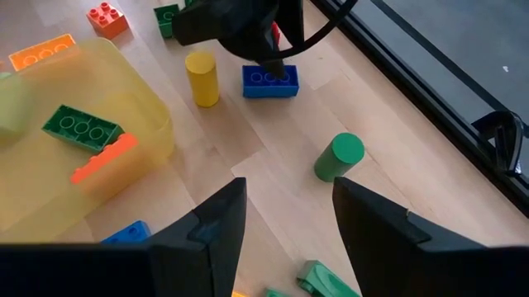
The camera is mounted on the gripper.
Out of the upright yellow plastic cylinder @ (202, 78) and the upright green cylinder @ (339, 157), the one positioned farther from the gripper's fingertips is the upright yellow plastic cylinder.
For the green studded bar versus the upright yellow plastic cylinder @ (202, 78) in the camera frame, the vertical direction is down.
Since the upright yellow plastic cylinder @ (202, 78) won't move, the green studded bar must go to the right in the image to meet it.
